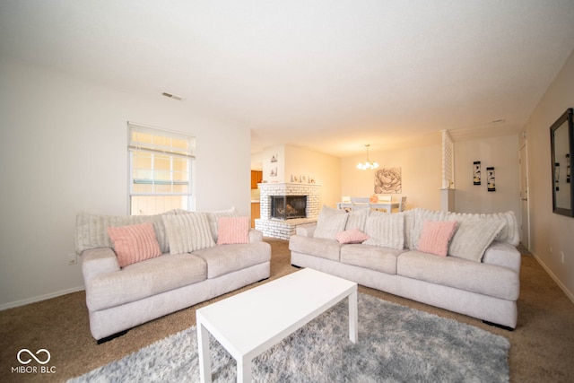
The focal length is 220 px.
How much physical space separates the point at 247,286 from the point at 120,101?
2938mm

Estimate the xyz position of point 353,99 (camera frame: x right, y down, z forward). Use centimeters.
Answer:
(98, -136, 326)

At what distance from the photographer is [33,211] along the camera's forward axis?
2.40 m

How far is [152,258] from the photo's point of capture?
2.23 meters

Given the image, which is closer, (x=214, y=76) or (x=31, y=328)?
(x=31, y=328)

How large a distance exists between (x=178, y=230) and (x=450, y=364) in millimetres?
2620

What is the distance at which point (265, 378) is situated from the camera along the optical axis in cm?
128

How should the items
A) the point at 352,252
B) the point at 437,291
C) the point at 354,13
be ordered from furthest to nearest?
the point at 352,252, the point at 437,291, the point at 354,13

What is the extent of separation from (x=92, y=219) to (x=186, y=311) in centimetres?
133

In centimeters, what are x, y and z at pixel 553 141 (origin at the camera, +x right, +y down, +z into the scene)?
(312, -59, 259)

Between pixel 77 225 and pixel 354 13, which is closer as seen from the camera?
pixel 354 13

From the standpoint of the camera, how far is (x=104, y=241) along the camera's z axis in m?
2.18

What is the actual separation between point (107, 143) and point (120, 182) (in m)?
0.51

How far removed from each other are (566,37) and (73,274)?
5566mm

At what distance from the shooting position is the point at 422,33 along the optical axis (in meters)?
1.92

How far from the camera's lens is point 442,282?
1.99 metres

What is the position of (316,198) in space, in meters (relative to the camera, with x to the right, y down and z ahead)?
(0.89, 0.22, 6.77)

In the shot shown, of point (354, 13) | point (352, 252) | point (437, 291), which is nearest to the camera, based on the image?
point (354, 13)

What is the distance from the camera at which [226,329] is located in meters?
1.16

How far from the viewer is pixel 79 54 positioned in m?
2.22

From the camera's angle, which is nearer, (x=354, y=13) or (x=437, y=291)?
(x=354, y=13)

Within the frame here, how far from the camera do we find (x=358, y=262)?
2.52 m

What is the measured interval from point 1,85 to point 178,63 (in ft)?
5.76
